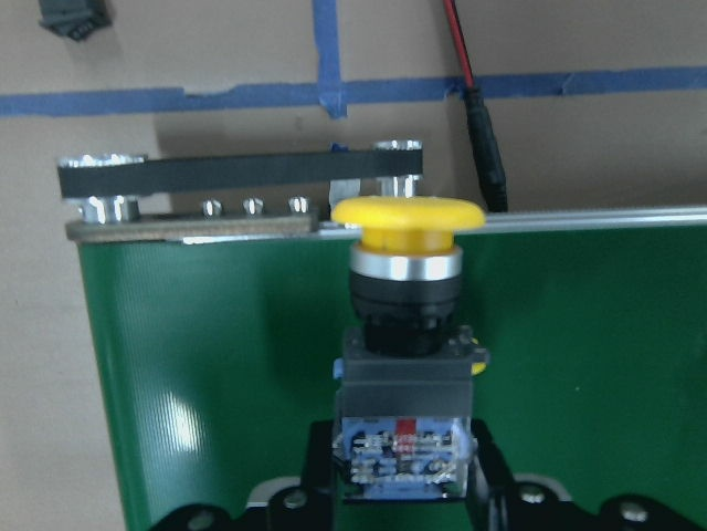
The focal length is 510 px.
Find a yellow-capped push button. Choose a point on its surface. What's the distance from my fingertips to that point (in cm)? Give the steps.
Where the fingertips would meet: at (396, 451), depth ≈ 16.0 cm
Yellow-capped push button: at (399, 226), depth ≈ 12.5 cm
Ahead = object depth - fingertip depth = 12.5 - 16.0 = -3.5 cm
Right of the fingertips ≈ -0.2 cm
Down from the fingertips ≈ -6.7 cm
Total distance = √(ahead² + right² + down²) = √((-3.5)² + (-0.2)² + (-6.7)²) = 7.6 cm
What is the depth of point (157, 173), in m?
0.165
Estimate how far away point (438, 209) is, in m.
0.126
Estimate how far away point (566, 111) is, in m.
0.232
